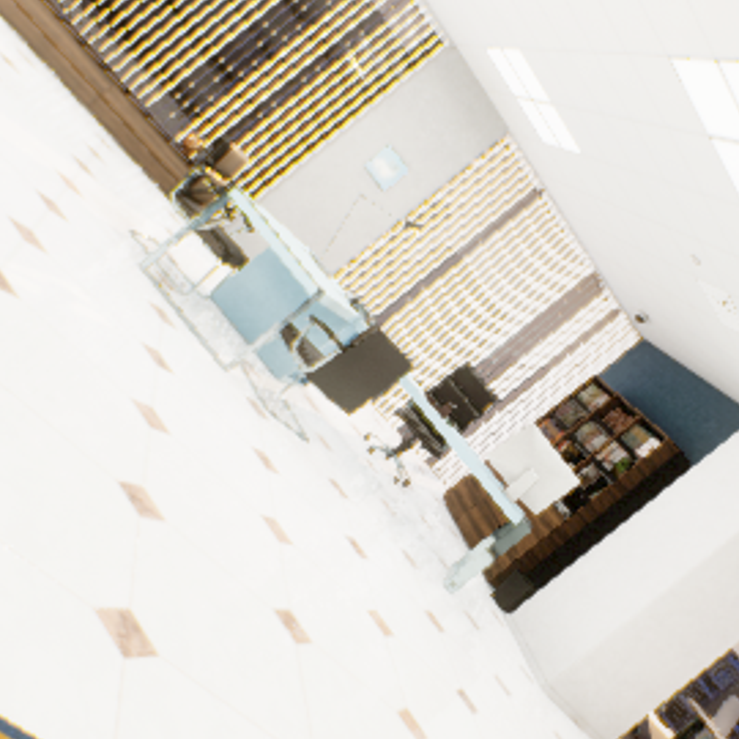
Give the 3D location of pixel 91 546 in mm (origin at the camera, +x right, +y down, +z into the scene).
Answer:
(-750, 508, 2587)

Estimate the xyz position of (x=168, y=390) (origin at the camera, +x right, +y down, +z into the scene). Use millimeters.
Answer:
(-878, 118, 4249)

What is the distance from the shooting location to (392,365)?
5.71 metres

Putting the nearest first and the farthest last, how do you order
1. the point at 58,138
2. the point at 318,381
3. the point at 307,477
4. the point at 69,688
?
1. the point at 69,688
2. the point at 307,477
3. the point at 318,381
4. the point at 58,138

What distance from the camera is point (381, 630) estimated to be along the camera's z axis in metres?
4.23

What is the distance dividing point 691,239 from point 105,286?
3.98 metres

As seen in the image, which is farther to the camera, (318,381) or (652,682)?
(652,682)

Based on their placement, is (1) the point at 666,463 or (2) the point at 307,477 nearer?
(2) the point at 307,477

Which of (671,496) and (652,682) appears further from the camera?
(671,496)

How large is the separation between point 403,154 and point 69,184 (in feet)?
13.8

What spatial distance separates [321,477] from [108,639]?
3.26 m

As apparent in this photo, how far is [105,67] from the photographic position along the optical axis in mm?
8160

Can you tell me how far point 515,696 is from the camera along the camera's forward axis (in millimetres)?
5627

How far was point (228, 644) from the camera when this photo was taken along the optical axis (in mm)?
2804

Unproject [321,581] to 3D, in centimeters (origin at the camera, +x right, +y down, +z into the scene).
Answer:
(-19, 98, 403)

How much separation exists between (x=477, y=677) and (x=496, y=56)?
5.22m

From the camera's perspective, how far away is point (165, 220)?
24.7 feet

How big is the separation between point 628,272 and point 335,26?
191 ft

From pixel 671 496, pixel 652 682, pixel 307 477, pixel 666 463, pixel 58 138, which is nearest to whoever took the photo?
pixel 307 477

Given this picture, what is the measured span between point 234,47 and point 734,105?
2434 inches

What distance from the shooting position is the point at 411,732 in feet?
11.6

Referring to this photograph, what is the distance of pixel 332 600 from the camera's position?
3.96 metres

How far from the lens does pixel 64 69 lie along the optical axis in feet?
26.2
